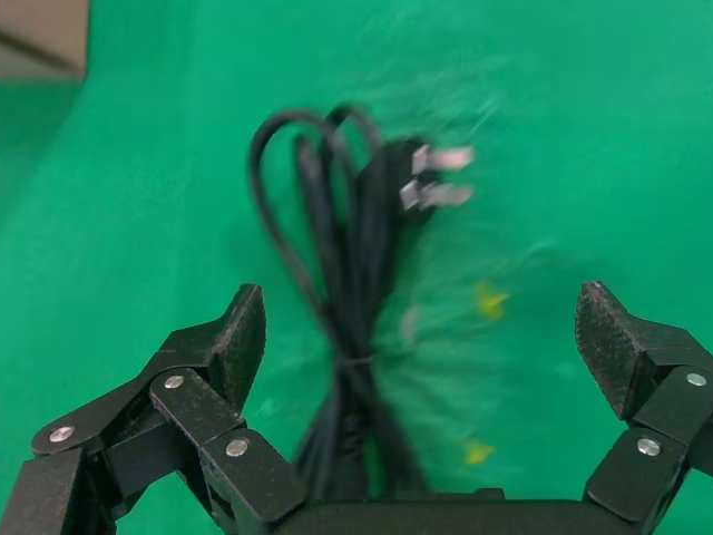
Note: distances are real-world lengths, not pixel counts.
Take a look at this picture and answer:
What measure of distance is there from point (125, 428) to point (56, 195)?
0.619 feet

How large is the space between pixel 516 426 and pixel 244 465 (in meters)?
0.144

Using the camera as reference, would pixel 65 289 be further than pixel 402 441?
Yes

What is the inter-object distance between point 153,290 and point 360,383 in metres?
0.110

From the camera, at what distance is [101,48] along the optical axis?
235mm

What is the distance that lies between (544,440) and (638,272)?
77 millimetres

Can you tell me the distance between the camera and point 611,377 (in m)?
0.128

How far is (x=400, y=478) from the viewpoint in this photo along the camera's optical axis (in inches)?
7.95

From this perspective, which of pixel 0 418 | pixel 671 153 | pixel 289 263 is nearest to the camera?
pixel 671 153

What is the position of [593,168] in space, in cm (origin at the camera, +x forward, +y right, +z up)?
(17.9, 9.1, 3.8)

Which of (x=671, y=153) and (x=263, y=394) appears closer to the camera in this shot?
(x=671, y=153)

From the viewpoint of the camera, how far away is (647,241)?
0.176 meters

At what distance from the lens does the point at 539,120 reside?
183 millimetres

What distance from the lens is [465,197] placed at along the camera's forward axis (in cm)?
19.4

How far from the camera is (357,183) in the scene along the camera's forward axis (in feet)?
0.655

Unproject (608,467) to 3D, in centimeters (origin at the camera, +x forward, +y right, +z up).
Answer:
(7.7, 4.2, -3.3)

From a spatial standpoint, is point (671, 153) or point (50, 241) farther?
point (50, 241)

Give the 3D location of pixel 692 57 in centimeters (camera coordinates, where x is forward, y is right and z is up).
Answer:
(16.7, 12.2, 7.7)

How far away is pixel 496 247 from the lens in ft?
0.629

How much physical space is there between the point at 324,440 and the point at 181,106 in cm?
16.2

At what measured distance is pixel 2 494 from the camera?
273mm

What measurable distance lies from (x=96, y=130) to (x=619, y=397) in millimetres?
246

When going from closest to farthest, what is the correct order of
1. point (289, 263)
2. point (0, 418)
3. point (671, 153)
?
1. point (671, 153)
2. point (289, 263)
3. point (0, 418)
